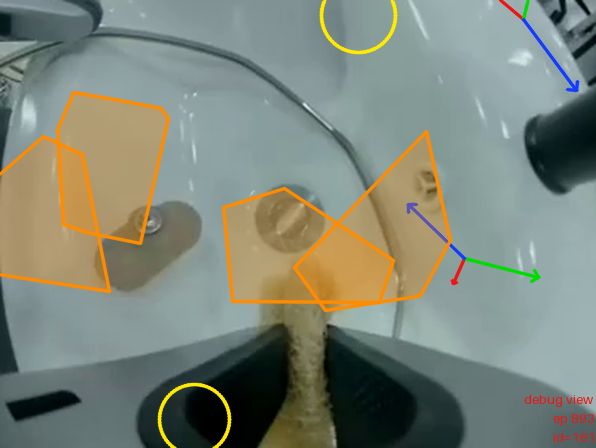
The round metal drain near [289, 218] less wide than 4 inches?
yes

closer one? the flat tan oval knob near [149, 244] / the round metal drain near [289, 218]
flat tan oval knob

